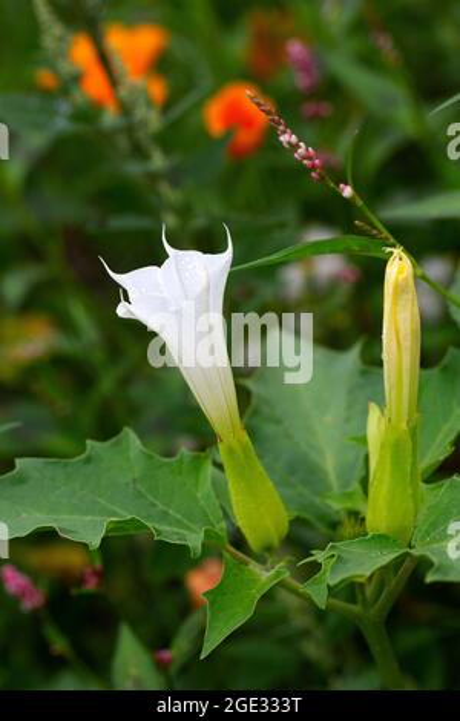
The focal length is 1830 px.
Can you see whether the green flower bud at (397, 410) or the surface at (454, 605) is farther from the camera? surface at (454, 605)
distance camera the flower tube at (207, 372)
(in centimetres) 45.4
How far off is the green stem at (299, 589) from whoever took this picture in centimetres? 46.1
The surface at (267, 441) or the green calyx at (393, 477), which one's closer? green calyx at (393, 477)
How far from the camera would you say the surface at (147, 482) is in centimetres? 48.1
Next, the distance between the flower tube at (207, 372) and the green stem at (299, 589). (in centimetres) 6.0
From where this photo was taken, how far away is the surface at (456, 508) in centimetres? 44.0
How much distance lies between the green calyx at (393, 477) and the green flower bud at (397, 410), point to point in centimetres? 1.7
